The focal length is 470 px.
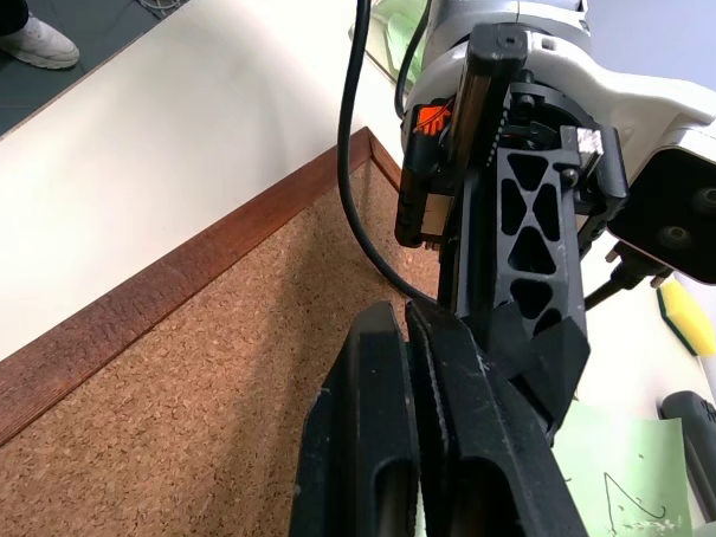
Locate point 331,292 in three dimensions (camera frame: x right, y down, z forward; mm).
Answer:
(-12, 11, 210)

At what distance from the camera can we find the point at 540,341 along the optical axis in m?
0.094

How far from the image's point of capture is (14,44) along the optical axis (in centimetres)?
90.7

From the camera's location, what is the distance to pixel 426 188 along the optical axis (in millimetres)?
123

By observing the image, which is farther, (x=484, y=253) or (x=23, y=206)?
(x=23, y=206)

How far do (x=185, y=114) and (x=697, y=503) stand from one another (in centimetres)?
52.1

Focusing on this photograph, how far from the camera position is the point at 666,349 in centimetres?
54.9

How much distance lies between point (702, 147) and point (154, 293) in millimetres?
164

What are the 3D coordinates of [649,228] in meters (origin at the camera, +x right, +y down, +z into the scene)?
(0.087, -0.012, 0.140)

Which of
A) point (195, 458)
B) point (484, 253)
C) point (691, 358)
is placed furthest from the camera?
point (691, 358)

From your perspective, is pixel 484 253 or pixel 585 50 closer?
pixel 484 253

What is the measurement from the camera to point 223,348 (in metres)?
0.161

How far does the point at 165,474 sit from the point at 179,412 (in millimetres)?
18

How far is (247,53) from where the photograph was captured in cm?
25.4

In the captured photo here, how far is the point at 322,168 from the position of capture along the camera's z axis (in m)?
0.244

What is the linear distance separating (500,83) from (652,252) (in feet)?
0.274

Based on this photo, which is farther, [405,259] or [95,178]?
[405,259]

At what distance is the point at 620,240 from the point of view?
5.84 inches

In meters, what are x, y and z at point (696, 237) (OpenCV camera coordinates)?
(0.097, -0.009, 0.133)

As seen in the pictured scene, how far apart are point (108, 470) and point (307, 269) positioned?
10.9 centimetres

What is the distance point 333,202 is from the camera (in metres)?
0.239

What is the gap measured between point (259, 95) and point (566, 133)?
173 mm

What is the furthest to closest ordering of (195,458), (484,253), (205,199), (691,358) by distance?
(691,358)
(205,199)
(195,458)
(484,253)
